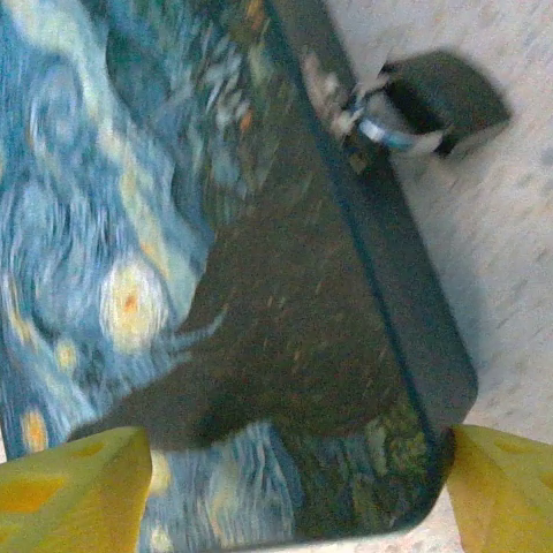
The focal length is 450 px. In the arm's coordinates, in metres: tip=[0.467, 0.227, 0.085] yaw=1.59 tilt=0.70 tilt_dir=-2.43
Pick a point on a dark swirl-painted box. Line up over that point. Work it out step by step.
Dark swirl-painted box: at (174, 282)
Spot straight below the gripper: (296, 448)
Gap right in the picture ~ -0.028 m
Gap up in the picture ~ 0.035 m
Picture right, in the arm's axes = (cos(yaw), sin(yaw)) = (cos(1.59), sin(1.59)) = (-0.019, 1.000)
Picture up, in the arm's axes = (-sin(yaw), cos(yaw)) = (-1.000, -0.019)
Move = gap right * picture right + gap up * picture up = -0.028 * (-0.019, 1.000) + 0.035 * (-1.000, -0.019) = (-0.034, -0.029) m
Goal = tip + move = (0.467, 0.227) + (-0.034, -0.029) = (0.433, 0.198) m
Length of the move = sqrt((-0.034)**2 + (-0.029)**2) = 0.045 m
Already lined up (within 0.02 m)? 0.045 >= 0.02, so no
